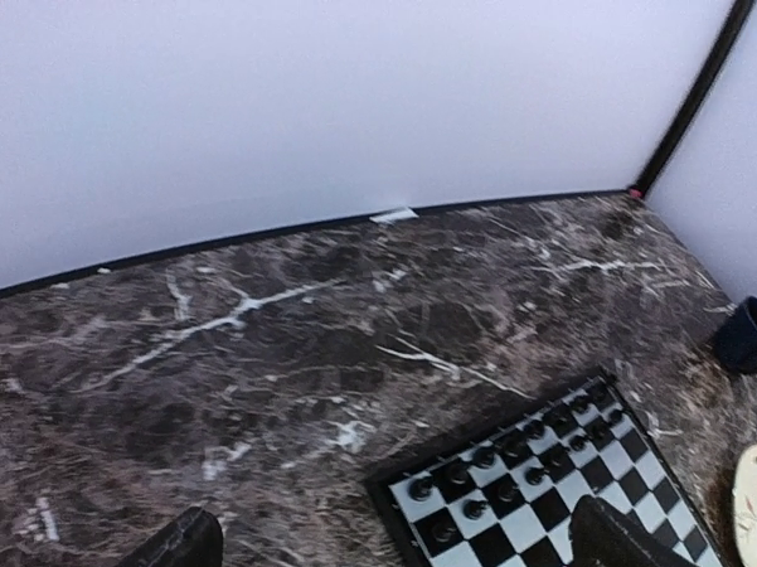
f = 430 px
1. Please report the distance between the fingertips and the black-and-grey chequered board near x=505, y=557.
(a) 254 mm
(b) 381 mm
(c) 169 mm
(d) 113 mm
a
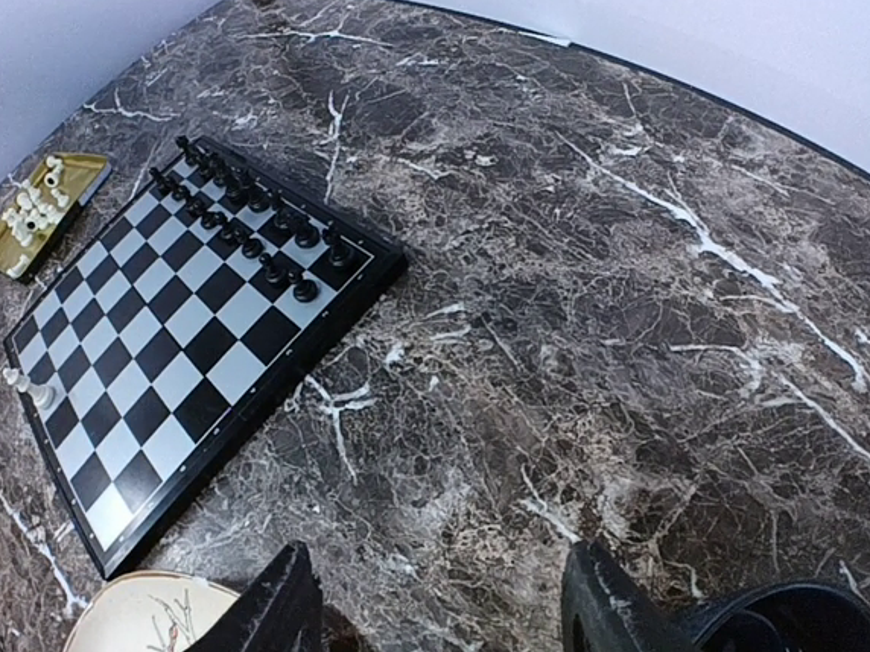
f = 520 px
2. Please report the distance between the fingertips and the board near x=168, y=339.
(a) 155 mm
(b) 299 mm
b
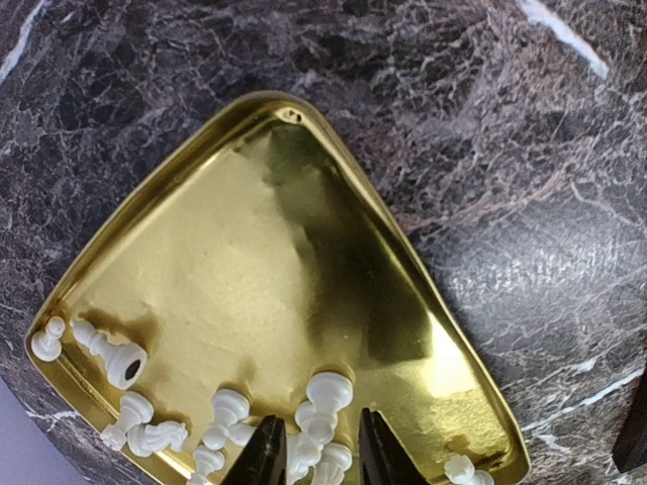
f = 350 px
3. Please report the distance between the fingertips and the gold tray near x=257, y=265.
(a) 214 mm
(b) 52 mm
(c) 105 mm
b
